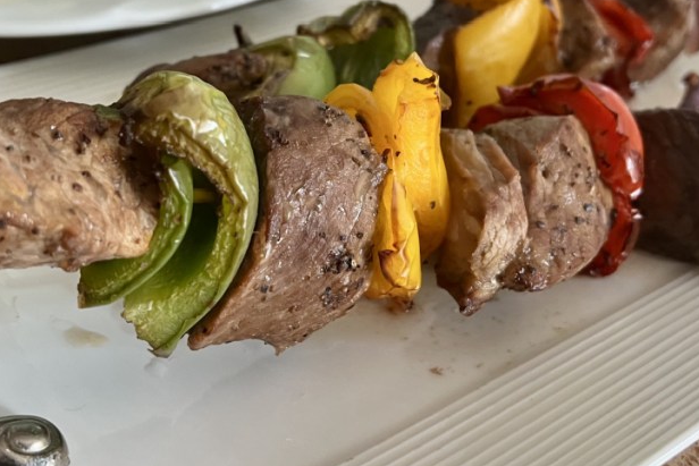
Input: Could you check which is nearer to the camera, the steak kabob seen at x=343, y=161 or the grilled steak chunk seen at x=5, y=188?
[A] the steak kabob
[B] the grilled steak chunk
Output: [B]
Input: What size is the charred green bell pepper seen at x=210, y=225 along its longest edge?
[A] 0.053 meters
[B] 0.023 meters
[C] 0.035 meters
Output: [A]
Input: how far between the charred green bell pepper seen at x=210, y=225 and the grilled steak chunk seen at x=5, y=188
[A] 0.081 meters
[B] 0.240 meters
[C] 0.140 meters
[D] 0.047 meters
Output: [D]
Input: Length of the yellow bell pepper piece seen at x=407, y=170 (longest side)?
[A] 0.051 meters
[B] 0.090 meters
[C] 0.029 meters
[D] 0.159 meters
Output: [A]
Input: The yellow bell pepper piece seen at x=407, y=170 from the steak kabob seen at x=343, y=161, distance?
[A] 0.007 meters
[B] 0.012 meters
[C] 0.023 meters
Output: [C]
